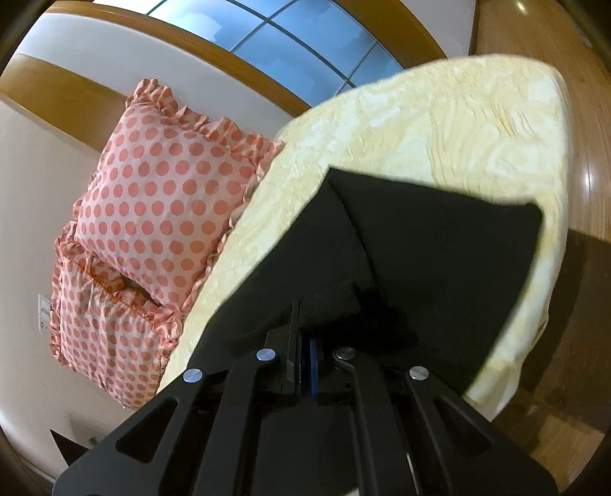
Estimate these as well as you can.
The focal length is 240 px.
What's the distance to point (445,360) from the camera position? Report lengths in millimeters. 77
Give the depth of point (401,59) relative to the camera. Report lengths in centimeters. 103.9
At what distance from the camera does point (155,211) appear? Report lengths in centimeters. 38.2
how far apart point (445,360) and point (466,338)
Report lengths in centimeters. 1.3
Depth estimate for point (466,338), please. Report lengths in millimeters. 73
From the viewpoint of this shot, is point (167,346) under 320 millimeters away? no
